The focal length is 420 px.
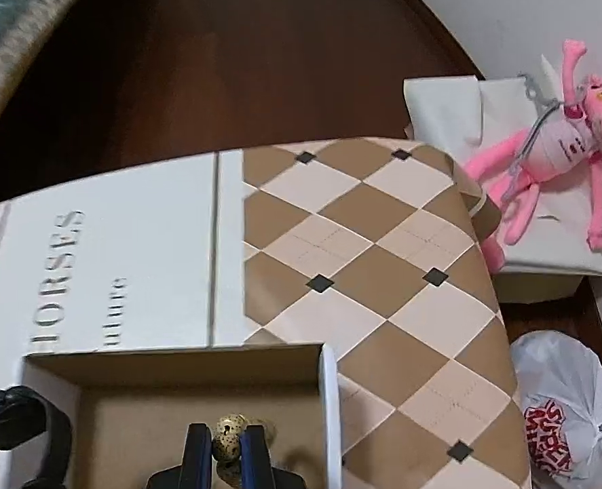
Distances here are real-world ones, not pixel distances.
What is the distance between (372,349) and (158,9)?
1.812 meters

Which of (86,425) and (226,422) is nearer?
(226,422)

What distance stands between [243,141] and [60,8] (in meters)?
0.637

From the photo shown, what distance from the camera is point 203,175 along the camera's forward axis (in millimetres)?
355

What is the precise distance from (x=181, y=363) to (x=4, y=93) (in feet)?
2.539

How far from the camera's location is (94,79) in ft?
4.199

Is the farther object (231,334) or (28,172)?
(28,172)

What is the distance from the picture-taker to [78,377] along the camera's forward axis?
22.9cm

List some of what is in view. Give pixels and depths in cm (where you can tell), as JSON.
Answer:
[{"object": "white plastic bag", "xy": [567, 410], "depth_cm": 48.0}, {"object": "tan beaded bracelet", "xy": [231, 435]}, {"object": "pink plush toy", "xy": [554, 140], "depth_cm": 59.0}]

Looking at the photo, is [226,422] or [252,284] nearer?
[226,422]

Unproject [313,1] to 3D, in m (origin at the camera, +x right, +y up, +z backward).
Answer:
(0.094, 0.973, -1.469)

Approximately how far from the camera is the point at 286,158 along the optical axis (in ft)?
1.179

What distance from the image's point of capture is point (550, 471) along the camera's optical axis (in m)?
0.448

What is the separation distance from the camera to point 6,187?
3.380 ft

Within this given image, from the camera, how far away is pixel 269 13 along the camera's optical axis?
1.425 meters

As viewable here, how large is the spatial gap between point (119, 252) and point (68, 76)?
1.388 m

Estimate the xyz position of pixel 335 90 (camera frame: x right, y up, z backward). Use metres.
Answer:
(0.109, 0.437, -1.129)

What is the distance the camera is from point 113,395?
0.249m
